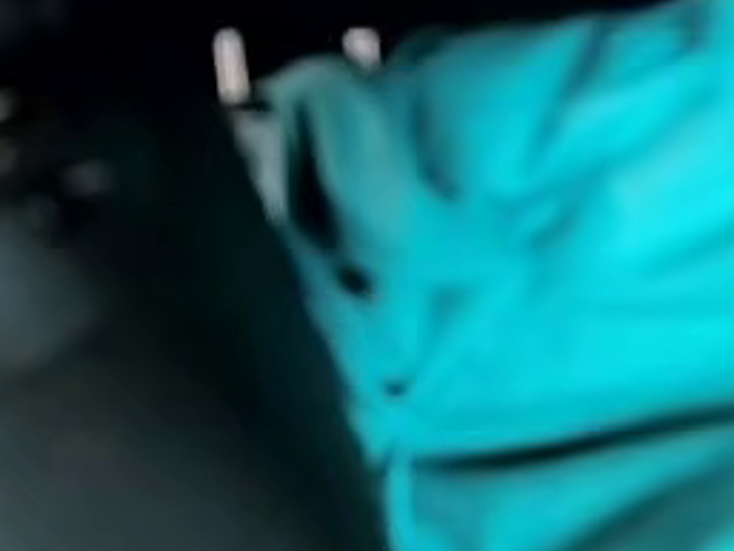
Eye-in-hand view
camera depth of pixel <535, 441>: 117 millimeters
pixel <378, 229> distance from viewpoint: 105 millimeters
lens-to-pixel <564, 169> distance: 104 millimeters
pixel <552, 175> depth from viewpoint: 104 millimeters
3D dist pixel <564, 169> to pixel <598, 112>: 8 millimeters
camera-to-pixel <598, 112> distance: 102 millimeters
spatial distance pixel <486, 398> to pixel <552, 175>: 31 millimeters
